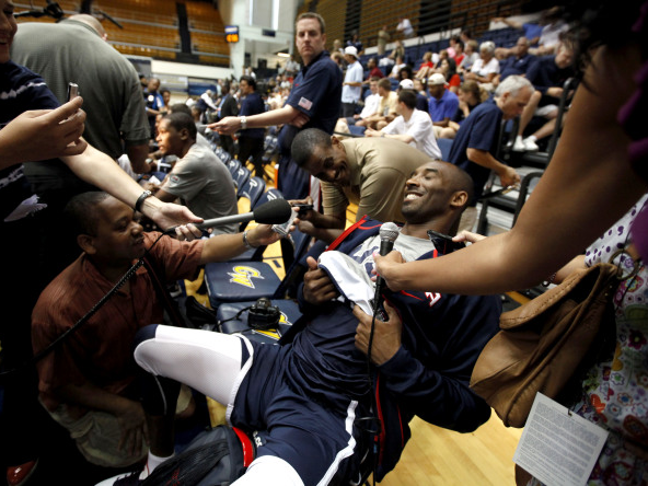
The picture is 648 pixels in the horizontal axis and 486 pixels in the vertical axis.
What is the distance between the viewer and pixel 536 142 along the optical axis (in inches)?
193

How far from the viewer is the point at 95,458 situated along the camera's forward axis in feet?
5.24

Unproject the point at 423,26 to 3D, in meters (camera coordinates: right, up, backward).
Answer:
(3.06, 6.67, -11.58)

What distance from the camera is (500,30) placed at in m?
8.60

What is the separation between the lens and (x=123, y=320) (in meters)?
1.65

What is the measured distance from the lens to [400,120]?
4.62 m

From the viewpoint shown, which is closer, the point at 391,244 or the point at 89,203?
the point at 391,244

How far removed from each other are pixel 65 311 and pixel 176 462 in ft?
2.57

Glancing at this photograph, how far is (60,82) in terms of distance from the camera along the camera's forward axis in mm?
1892

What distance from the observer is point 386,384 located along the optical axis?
1.23m

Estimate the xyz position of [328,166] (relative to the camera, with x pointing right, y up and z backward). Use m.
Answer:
(0.03, 0.48, -2.38)

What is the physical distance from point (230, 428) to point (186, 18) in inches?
1133

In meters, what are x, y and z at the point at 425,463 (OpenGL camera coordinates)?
(0.50, -1.08, -1.85)

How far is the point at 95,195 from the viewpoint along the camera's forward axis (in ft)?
5.63

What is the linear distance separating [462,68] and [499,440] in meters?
7.82

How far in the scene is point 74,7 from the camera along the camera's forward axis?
19.2 meters

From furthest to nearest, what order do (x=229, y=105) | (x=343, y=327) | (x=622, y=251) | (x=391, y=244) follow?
1. (x=229, y=105)
2. (x=343, y=327)
3. (x=391, y=244)
4. (x=622, y=251)

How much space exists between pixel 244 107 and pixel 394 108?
2636 mm

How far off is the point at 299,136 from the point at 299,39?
0.93 m

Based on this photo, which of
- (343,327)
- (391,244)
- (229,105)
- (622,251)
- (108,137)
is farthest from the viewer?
(229,105)

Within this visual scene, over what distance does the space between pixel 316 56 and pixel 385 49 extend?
11.0m

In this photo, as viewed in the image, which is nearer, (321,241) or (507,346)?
(507,346)

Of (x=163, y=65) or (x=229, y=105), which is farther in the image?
(x=163, y=65)
